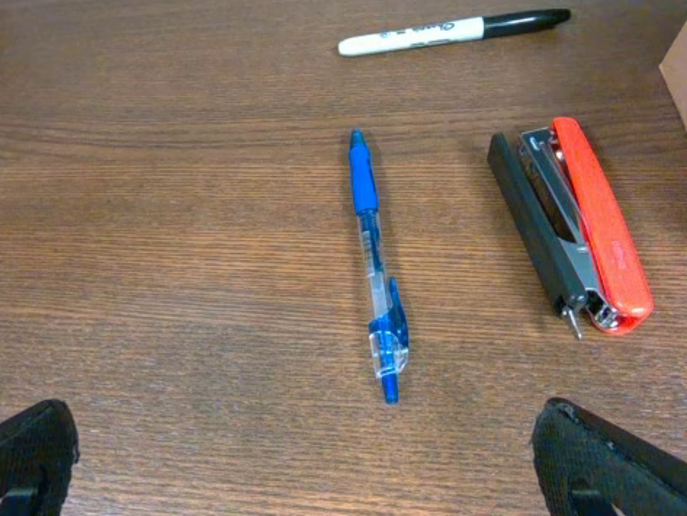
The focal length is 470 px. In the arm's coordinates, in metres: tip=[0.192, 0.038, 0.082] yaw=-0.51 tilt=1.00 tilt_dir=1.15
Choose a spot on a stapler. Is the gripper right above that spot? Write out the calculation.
Stapler: at (549, 175)
Going straight down, the gripper lands at: (344, 475)
Gap right in the image ≈ 0.097 m
Gap up in the image ≈ 0.118 m
Image right, in the arm's axes = (cos(yaw), sin(yaw)) = (cos(-0.51), sin(-0.51)) = (0.873, -0.488)
Image up, in the arm's axes = (-sin(yaw), cos(yaw)) = (0.488, 0.873)
Move = gap right * image right + gap up * image up = 0.097 * (0.873, -0.488) + 0.118 * (0.488, 0.873) = (0.142, 0.056) m
New position = tip + move = (0.192, 0.038) + (0.142, 0.056) = (0.334, 0.094) m
Distance to move = sqrt(0.142^2 + 0.056^2) = 0.153 m
Lined up (within 0.02 m)? 0.153 >= 0.02, so no
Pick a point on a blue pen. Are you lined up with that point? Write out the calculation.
Blue pen: at (388, 335)
Going straight down, the gripper lands at: (344, 475)
Gap right in the image ≈ 0.020 m
Gap up in the image ≈ 0.051 m
Image right, in the arm's axes = (cos(yaw), sin(yaw)) = (cos(-0.51), sin(-0.51)) = (0.873, -0.488)
Image up, in the arm's axes = (-sin(yaw), cos(yaw)) = (0.488, 0.873)
Move = gap right * image right + gap up * image up = 0.020 * (0.873, -0.488) + 0.051 * (0.488, 0.873) = (0.042, 0.035) m
New position = tip + move = (0.192, 0.038) + (0.042, 0.035) = (0.234, 0.073) m
Distance to move = sqrt(0.042^2 + 0.035^2) = 0.055 m
Lined up (within 0.02 m)? 0.055 >= 0.02, so no
